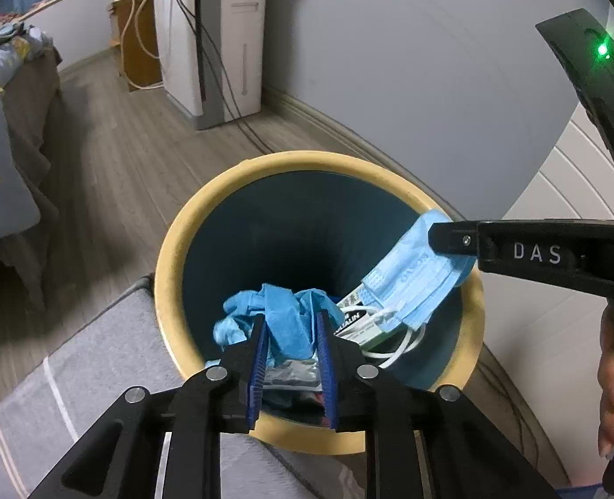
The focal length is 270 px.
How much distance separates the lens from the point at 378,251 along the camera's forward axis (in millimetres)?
315

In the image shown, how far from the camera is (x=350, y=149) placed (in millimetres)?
692

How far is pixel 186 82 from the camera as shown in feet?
2.083

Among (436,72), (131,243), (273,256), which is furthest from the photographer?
(131,243)

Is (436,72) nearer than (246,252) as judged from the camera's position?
No

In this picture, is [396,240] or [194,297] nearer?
[194,297]

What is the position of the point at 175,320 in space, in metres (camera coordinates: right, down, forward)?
(-0.082, 0.044, 0.151)

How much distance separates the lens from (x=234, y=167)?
0.770 feet

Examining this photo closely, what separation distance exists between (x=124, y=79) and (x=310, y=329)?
172.9 centimetres

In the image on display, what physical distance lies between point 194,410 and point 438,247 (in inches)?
5.92

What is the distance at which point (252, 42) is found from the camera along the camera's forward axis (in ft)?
1.993

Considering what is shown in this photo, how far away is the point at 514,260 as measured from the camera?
7.5cm

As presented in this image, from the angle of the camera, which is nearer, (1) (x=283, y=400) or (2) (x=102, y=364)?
(2) (x=102, y=364)

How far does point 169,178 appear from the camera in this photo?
1.963ft

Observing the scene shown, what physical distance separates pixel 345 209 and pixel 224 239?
138mm

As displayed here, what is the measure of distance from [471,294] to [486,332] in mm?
341

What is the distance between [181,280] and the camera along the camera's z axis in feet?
0.574

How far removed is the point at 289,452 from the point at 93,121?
4.157 feet

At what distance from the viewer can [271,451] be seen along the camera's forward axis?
0.138 metres

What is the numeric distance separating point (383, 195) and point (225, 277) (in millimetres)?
182

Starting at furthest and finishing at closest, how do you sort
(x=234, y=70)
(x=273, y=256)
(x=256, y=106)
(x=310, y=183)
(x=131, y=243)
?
(x=256, y=106) > (x=234, y=70) > (x=131, y=243) > (x=273, y=256) > (x=310, y=183)

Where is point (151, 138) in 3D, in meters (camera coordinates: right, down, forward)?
(-0.481, -0.351, 0.699)

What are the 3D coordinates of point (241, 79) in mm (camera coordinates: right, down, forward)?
(-192, -516, 686)
